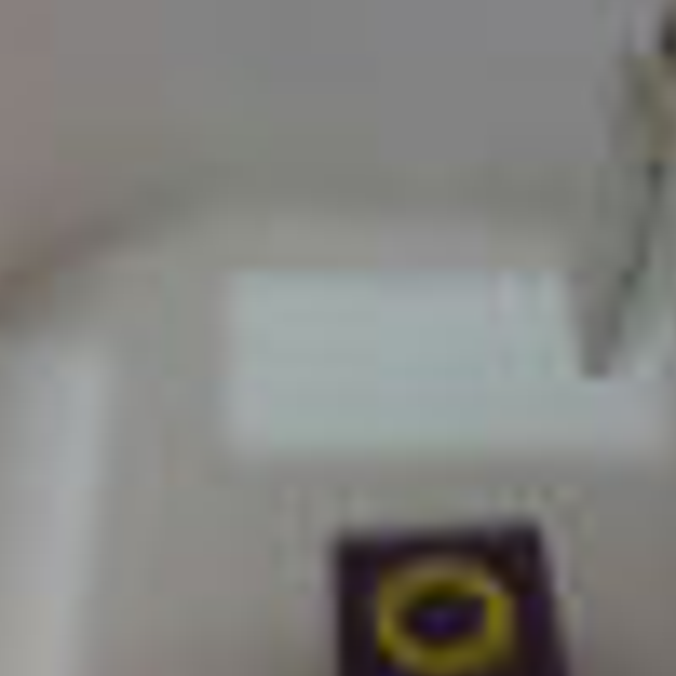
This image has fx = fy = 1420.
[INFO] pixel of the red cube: No red cube visible
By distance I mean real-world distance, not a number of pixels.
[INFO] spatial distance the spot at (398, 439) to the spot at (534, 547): 6 cm
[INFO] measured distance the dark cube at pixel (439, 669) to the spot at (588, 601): 6 cm
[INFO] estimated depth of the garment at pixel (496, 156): Not in the image
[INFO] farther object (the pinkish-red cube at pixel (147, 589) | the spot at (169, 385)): Pinkish-red cube not found
